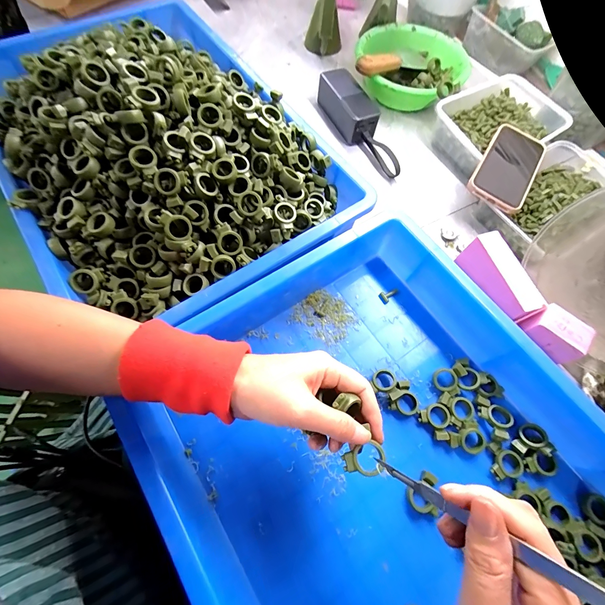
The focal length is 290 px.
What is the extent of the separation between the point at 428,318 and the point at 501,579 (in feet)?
0.923

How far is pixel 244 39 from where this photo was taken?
23.65 inches

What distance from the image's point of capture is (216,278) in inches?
12.83

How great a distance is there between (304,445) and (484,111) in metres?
0.626

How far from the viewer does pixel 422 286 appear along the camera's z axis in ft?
1.262

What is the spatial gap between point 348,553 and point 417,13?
94.9cm

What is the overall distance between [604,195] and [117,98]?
0.542 m

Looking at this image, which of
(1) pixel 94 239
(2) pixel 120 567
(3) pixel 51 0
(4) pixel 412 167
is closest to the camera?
(2) pixel 120 567

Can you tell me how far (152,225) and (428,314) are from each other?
35.2 cm

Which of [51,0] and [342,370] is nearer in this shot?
[342,370]

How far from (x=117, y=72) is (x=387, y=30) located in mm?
492

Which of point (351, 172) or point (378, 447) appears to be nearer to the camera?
point (378, 447)

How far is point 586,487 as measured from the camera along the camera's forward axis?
314 millimetres

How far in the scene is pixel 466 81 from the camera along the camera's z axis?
20.35 inches

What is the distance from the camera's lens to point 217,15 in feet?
2.026

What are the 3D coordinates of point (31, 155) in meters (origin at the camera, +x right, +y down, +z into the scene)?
(-0.315, -0.171, 0.342)

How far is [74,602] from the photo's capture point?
23.5 centimetres

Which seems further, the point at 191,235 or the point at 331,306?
the point at 331,306

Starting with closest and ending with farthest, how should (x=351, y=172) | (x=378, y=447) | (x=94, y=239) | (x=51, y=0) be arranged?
(x=378, y=447) → (x=94, y=239) → (x=351, y=172) → (x=51, y=0)

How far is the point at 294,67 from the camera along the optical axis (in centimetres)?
60.3

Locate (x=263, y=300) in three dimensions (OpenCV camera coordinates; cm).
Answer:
(-4.3, -0.2, 32.2)

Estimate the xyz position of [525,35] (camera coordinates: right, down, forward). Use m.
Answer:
(0.430, -0.516, 0.568)

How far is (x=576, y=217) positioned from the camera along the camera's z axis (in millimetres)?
326
